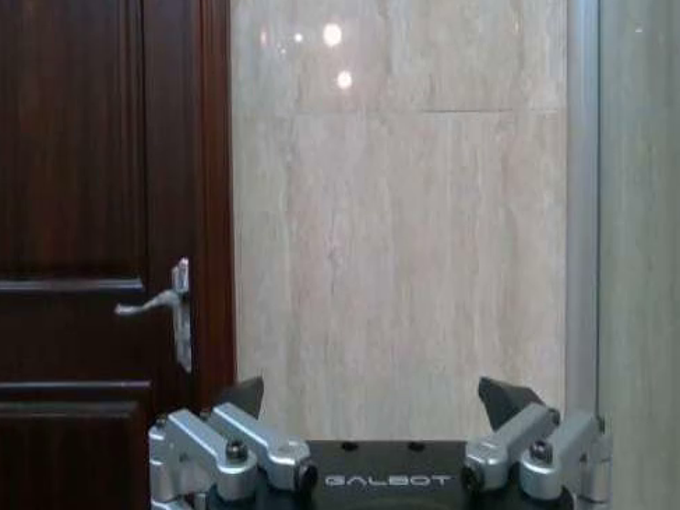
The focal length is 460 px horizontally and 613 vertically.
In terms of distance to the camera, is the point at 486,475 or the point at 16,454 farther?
the point at 16,454

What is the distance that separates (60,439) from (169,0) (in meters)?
0.610

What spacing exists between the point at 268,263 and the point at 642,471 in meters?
0.590

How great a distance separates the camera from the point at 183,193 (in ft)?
2.582

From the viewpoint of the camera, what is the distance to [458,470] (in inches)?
5.22

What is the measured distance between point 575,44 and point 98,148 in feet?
2.564

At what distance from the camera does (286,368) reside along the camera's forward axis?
0.691m

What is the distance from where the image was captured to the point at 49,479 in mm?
821

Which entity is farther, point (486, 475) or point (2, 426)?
point (2, 426)

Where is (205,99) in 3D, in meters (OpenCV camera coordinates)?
(-0.198, -0.172, 0.669)

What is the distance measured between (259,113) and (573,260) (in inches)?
19.21

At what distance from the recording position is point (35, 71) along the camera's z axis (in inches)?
31.33

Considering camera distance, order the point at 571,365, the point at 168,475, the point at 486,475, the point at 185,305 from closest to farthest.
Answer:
the point at 486,475 → the point at 168,475 → the point at 571,365 → the point at 185,305

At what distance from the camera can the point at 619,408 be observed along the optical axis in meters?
0.638

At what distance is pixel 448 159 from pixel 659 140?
30.0cm

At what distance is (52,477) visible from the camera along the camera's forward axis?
820 millimetres

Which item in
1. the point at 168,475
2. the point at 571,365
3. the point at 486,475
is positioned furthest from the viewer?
the point at 571,365

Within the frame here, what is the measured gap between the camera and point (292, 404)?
2.272 ft

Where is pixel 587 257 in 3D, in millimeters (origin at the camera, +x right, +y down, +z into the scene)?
(344, 3, 624)

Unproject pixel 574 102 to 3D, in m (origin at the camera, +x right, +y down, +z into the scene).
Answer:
(0.336, -0.164, 0.638)

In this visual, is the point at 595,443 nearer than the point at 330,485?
No

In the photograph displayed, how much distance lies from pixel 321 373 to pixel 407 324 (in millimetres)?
140

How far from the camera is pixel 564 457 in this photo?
0.434ft
